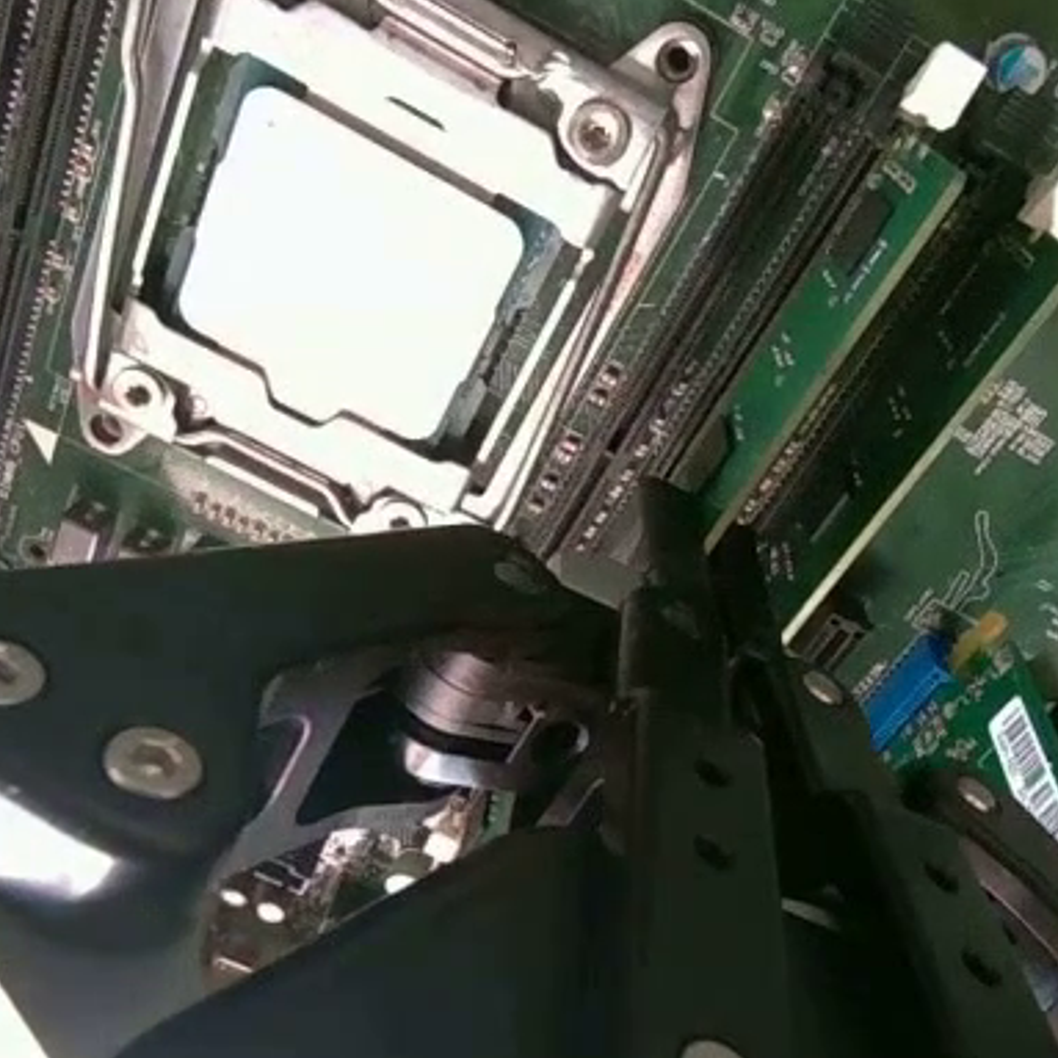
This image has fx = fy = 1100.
A grasp on the silver square processor socket located at (343,269) requires a jaw opening of about 1.7 inches.
Seen from the camera, the silver square processor socket located at (343,269) lies at a depth of 6.3 inches.
